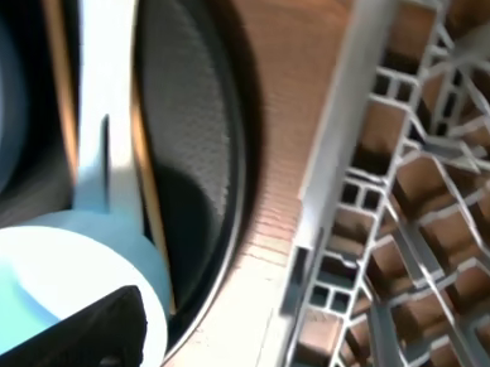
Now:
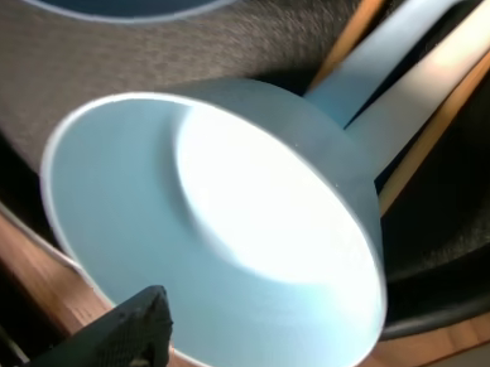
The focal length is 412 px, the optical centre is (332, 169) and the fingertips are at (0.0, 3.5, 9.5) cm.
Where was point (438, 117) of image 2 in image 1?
[141, 173]
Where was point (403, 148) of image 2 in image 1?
[140, 199]
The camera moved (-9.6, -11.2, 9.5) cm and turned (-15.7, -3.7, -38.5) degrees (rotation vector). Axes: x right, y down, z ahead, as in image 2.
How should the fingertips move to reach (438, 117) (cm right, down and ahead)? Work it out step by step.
Match in image 1: (141, 173)
Lens distortion: small
Corrected for the turn = (141, 173) rotated by (15.7, 3.7, 38.5) degrees = (236, -52)
Parallax in x = 236 - 438 = -202 px
Pixels from centre = 236 - 332 = -96 px
Depth = (focal length * move right - pixels from centre * move ahead) / parallax = (412 * (-9.6) - (-96) * 9.5) / (-202) = (-3955.2 - (-912)) / (-202) = -3043.2 / (-202) = 15.1 cm
Right of the camera = (x - centre x) * depth / focal length = (438 - 332) * 15.1 / 412 = 3.9 cm
Down from the camera = (y - centre y) * depth / focal length = (117 - 169) * 15.1 / 412 = -1.9 cm
From the fingertips = (right, down, depth) - fingertips = (3.9, -1.9, 15.1) - (0.0, 3.5, 9.5) = (3.9, -5.4, 5.6) cm
Between the fingers? no
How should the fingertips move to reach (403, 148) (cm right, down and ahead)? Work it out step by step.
Match in image 1: (140, 199)
Lens distortion: small
Corrected for the turn = (140, 199) rotated by (15.7, 3.7, 38.5) degrees = (221, -29)
Parallax in x = 221 - 403 = -182 px
Pixels from centre = 221 - 332 = -111 px
Depth = (focal length * move right - pixels from centre * move ahead) / parallax = (412 * (-9.6) - (-111) * 9.5) / (-182) = (-3955.2 - (-1054.5)) / (-182) = -2900.7 / (-182) = 15.9 cm
Right of the camera = (x - centre x) * depth / focal length = (403 - 332) * 15.9 / 412 = 2.7 cm
Down from the camera = (y - centre y) * depth / focal length = (148 - 169) * 15.9 / 412 = -0.8 cm
From the fingertips = (right, down, depth) - fingertips = (2.7, -0.8, 15.9) - (0.0, 3.5, 9.5) = (2.7, -4.3, 6.4) cm
Between the fingers? no
